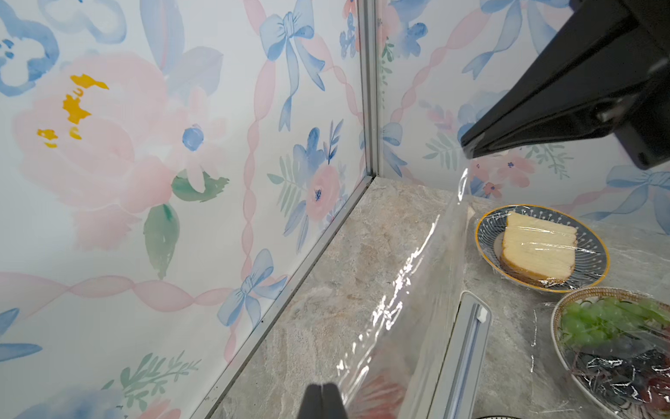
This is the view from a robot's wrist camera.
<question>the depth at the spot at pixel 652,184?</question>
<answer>~59.6cm.</answer>
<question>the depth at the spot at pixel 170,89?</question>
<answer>~33.4cm.</answer>
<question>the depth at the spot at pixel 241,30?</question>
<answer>~40.6cm.</answer>
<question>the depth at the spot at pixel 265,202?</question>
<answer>~50.8cm.</answer>
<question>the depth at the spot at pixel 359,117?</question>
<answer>~77.0cm.</answer>
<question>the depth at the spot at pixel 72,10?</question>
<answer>~25.0cm.</answer>
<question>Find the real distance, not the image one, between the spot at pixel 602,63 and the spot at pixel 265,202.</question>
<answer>~44.5cm.</answer>
